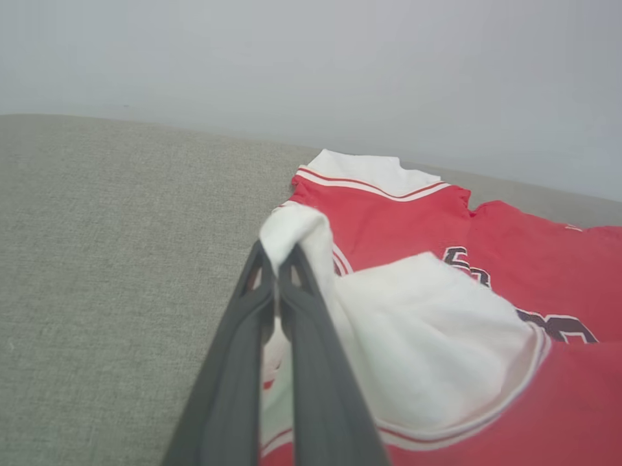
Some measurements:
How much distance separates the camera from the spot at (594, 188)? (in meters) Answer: Around 0.691 m.
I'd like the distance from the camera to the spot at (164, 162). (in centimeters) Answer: Around 30.7 cm.
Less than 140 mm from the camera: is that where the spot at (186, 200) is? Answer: No.
